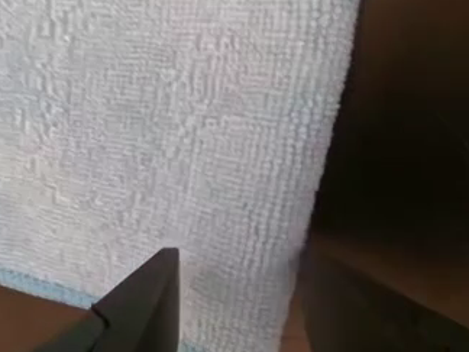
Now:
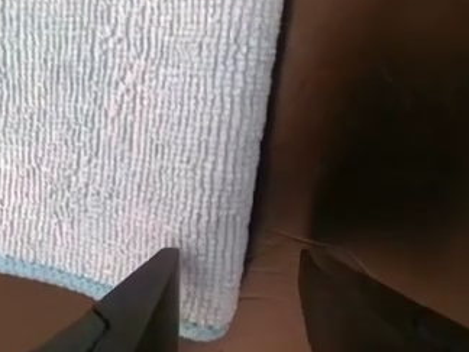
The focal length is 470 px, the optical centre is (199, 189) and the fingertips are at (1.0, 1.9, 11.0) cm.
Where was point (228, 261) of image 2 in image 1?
[274, 308]
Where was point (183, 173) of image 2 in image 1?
[237, 218]
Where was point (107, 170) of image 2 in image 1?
[160, 209]
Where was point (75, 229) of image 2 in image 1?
[124, 264]
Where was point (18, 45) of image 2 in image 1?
[83, 83]
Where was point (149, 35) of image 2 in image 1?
[214, 82]
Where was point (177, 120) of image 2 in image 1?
[235, 167]
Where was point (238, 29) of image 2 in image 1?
[305, 84]
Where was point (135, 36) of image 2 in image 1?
[199, 83]
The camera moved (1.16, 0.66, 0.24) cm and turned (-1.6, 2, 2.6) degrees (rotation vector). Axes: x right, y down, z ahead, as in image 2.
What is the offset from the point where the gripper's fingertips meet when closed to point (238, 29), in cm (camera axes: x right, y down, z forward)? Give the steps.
Match in image 1: (305, 84)
Lens distortion: small
Without the rotation = (305, 84) rotated by (1.6, -2, -2.6) degrees = (283, 67)
Disparity in x = 283 - 238 = 45 px
Pixels from centre = 283 - 199 = 84 px
Depth = (focal length * move right - pixels from centre * move ahead) / disparity = (470 * 1.16 - 84 * 0.24) / 45 = (545.2 - 20.16) / 45 = 525.04 / 45 = 11.7 cm
Right of the camera = (x - centre x) * depth / focal length = (238 - 199) * 11.7 / 470 = 1.0 cm
Down from the camera = (y - centre y) * depth / focal length = (29 - 189) * 11.7 / 470 = -4.0 cm
Offset = (right, down, depth) - fingertips = (1.0, -4.0, 11.7) - (1.0, 1.9, 11.0) = (0.0, -5.9, 0.7) cm
Between the fingers? no
